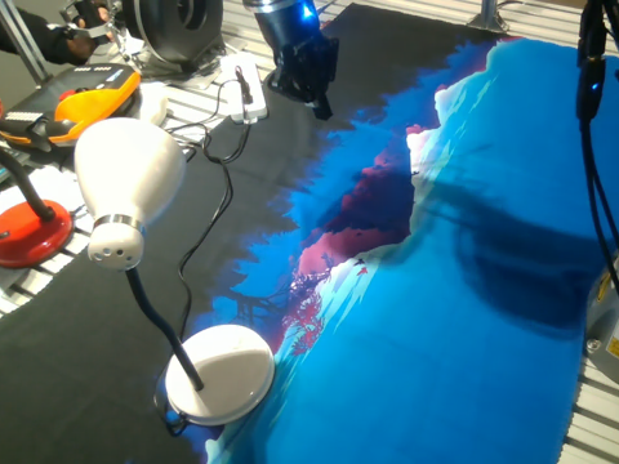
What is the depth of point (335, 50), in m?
0.807
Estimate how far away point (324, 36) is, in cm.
79.4
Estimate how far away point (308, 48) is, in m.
0.767
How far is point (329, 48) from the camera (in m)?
0.802
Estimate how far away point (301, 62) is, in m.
0.756
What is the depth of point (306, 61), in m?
0.758
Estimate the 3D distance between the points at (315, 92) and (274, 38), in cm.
9.6
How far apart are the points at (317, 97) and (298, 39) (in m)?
0.096
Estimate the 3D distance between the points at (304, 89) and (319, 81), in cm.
2.2
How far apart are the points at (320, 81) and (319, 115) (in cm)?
4.7
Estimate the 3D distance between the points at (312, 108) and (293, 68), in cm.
7.4
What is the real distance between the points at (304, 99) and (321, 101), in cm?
3.4
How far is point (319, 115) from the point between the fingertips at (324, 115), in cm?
2.0
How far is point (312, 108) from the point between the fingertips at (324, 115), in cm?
2.7
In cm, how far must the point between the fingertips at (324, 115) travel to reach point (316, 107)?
2.8
